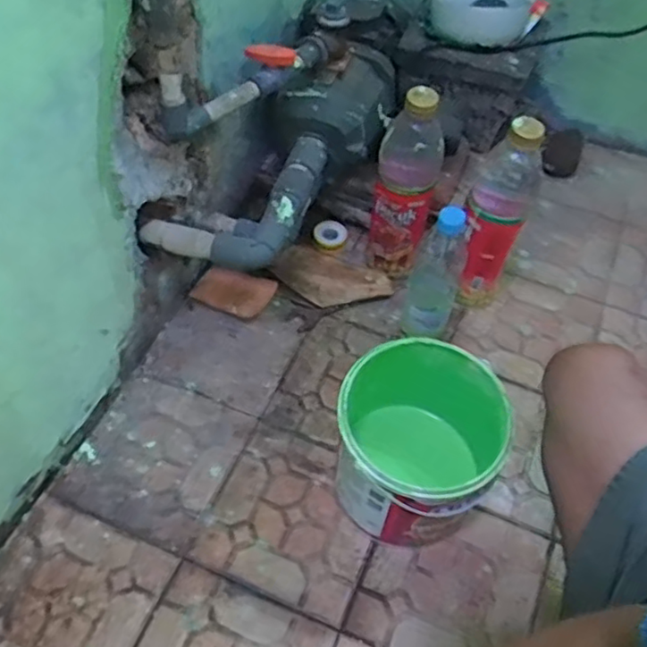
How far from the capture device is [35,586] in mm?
745

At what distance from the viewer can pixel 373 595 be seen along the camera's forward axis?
762mm

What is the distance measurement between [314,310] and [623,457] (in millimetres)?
499

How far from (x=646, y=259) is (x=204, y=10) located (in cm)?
80.6

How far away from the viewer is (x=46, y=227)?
651 mm

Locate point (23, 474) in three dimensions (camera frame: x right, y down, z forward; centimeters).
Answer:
(-35.0, 17.6, 76.4)

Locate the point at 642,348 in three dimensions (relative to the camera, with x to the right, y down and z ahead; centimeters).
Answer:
(48.4, 3.7, 99.5)

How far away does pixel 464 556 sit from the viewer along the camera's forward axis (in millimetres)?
794

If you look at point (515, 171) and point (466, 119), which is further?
point (466, 119)

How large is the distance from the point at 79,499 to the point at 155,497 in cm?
9.3

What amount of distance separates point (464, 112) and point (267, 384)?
0.549 metres

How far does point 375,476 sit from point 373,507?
0.083 m

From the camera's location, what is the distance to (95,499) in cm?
80.9

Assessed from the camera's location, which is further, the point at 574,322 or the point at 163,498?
the point at 574,322

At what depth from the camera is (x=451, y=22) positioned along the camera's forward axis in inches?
39.57

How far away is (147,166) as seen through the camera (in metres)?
0.772

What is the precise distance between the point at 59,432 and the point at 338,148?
53.5cm

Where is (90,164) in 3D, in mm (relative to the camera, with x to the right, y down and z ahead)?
(-240, -164, 676)

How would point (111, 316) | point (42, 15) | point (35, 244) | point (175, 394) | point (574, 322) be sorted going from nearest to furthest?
point (42, 15)
point (35, 244)
point (111, 316)
point (175, 394)
point (574, 322)

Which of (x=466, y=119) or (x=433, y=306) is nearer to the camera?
(x=433, y=306)

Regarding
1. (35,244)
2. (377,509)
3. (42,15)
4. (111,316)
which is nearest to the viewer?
(42,15)

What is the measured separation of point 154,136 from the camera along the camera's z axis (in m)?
0.789

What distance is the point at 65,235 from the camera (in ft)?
2.254
